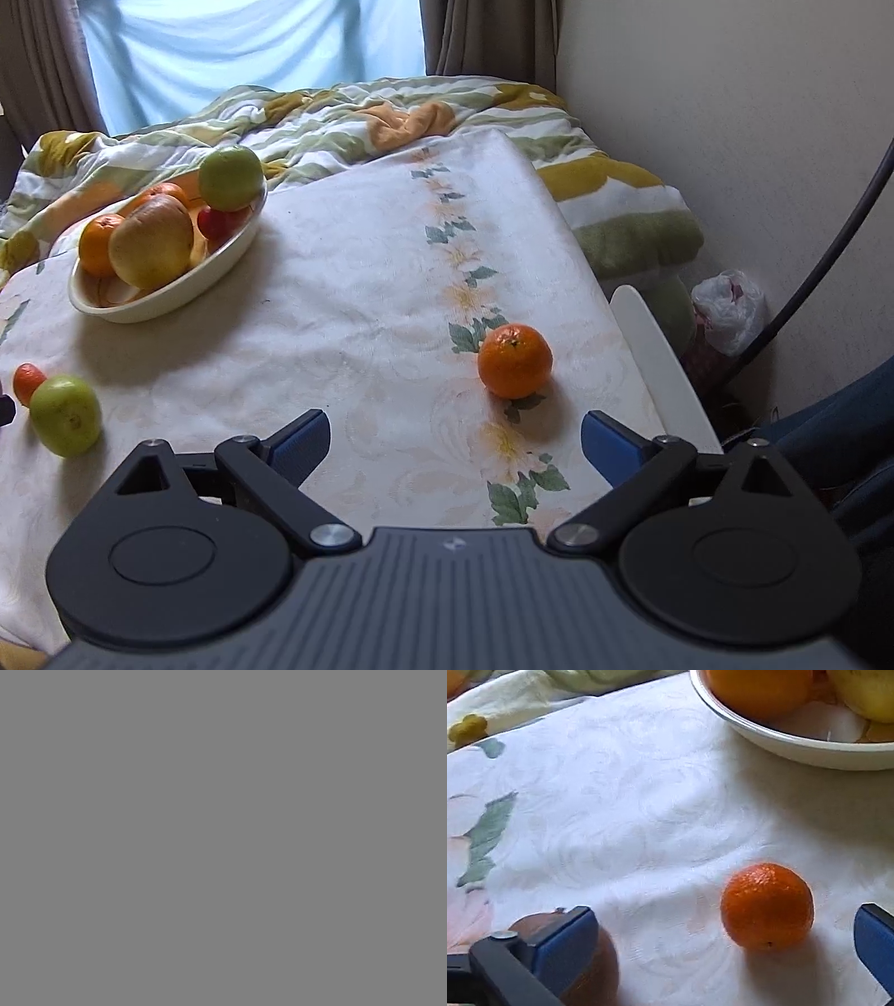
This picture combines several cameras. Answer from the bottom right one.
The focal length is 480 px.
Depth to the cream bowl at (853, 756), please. 21.1 centimeters
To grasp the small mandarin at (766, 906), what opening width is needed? 3.5 centimeters
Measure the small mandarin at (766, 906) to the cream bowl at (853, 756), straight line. 8.4 centimeters
